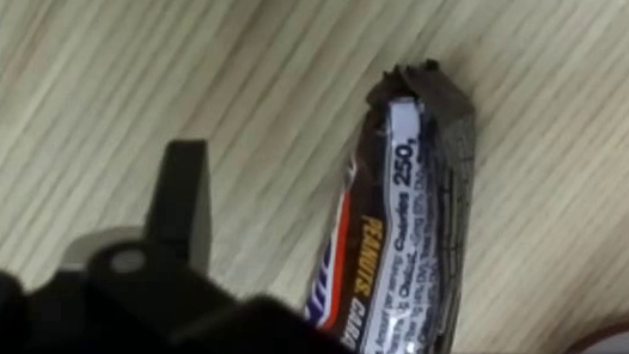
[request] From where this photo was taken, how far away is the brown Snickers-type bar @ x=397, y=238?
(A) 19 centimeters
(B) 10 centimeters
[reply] A
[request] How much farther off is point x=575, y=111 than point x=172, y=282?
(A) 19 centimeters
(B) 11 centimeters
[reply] B
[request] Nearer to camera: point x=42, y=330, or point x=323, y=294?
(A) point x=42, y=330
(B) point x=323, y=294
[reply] A
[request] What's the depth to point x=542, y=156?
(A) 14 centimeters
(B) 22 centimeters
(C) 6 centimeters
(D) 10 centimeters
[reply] B
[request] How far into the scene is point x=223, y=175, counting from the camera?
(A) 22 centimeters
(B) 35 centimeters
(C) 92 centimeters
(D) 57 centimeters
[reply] A
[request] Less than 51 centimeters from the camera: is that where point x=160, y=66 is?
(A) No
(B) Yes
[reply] B
